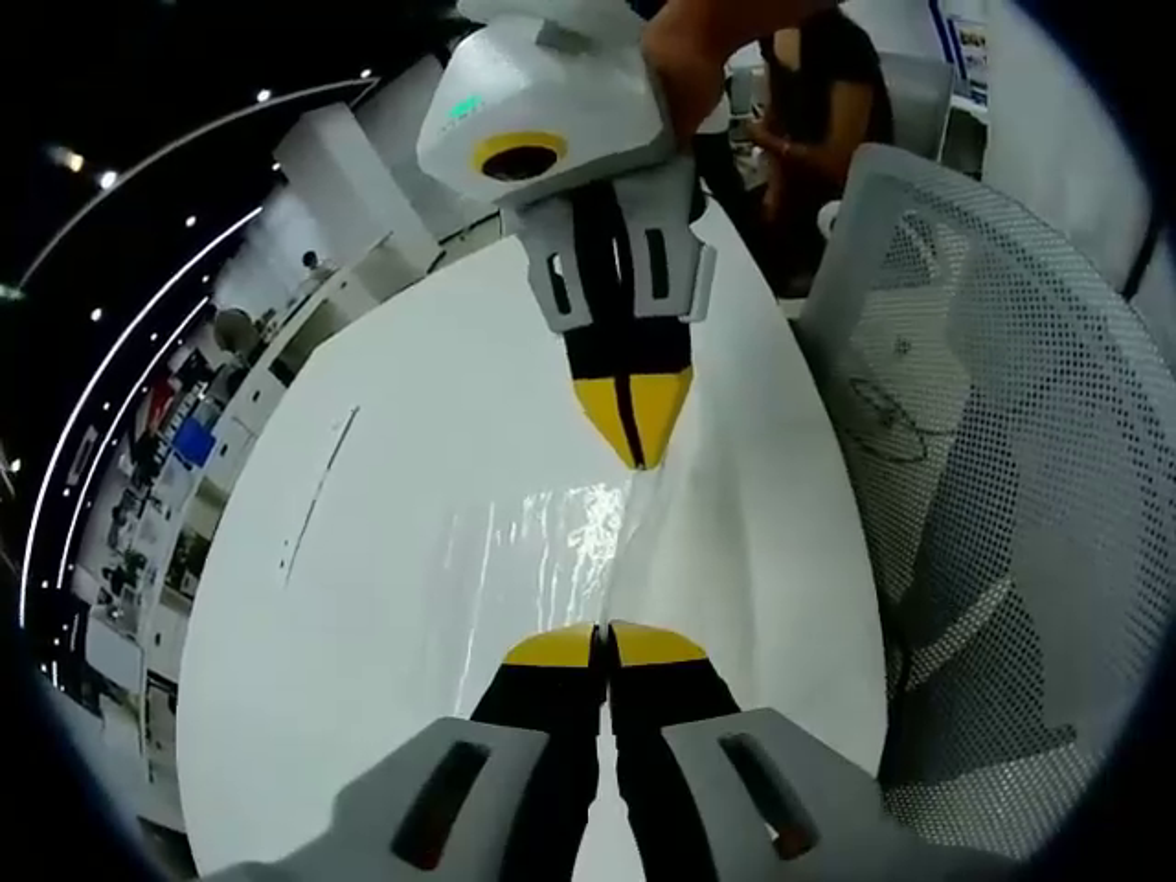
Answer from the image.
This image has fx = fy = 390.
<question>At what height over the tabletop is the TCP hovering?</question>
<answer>9.6 cm</answer>
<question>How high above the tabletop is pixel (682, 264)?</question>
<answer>14.4 cm</answer>
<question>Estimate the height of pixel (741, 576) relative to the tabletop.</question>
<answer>0.0 cm</answer>
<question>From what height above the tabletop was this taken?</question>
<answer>21.4 cm</answer>
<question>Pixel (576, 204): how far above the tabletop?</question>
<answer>17.3 cm</answer>
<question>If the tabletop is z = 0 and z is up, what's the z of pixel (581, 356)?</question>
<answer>11.4 cm</answer>
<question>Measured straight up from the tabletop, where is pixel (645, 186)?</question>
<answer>17.4 cm</answer>
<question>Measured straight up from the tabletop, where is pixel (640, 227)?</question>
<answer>16.0 cm</answer>
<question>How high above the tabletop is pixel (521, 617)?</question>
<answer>0.0 cm</answer>
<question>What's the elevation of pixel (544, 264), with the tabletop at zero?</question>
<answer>15.4 cm</answer>
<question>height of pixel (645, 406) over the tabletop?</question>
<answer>9.5 cm</answer>
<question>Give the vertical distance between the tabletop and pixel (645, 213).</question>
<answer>16.4 cm</answer>
